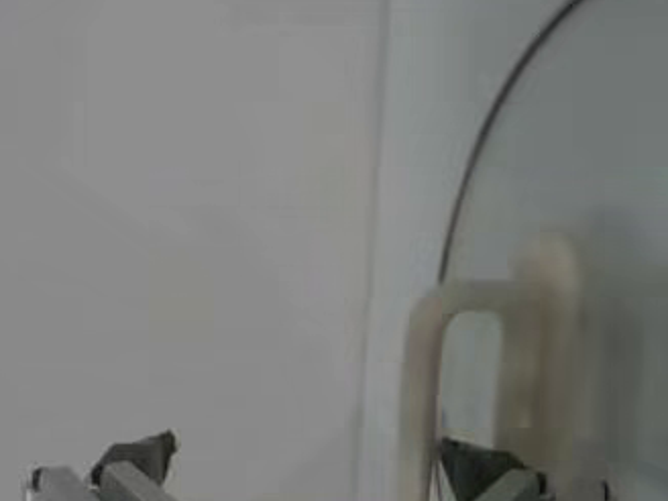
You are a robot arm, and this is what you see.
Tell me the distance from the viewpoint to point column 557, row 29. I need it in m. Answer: 0.245 m or so.
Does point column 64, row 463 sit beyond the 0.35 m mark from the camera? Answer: Yes.
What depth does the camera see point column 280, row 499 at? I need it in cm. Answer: Somewhere near 48.3 cm.
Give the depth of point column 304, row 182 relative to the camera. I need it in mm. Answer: It's 459 mm away.
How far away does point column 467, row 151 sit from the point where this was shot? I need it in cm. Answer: The depth is 32.2 cm.
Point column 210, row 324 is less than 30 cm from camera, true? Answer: No.
